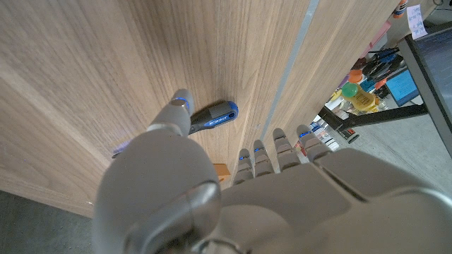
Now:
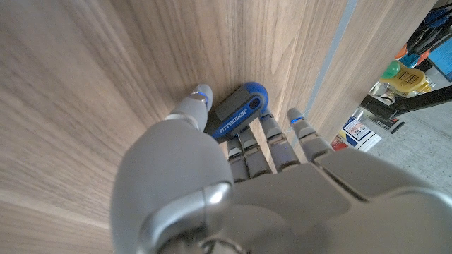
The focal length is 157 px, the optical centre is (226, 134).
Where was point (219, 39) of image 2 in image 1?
[210, 70]
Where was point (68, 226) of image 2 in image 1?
[100, 170]
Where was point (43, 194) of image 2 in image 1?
[97, 143]
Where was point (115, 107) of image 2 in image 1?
[149, 99]
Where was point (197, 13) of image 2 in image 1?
[200, 58]
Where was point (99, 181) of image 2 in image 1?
[127, 141]
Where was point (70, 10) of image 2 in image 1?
[144, 57]
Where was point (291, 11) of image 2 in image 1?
[253, 57]
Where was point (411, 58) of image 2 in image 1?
[369, 84]
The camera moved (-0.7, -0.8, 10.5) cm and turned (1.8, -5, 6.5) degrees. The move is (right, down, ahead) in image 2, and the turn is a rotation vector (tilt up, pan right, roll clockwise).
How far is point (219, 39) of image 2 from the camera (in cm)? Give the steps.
In image 1: (210, 70)
Lens distortion: small, but non-square pixels can throw off triangulation
Depth by eye ≈ 12.2 cm
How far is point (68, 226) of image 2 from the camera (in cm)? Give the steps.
In image 1: (100, 170)
Lens distortion: small, but non-square pixels can throw off triangulation
Depth by eye ≈ 17.1 cm
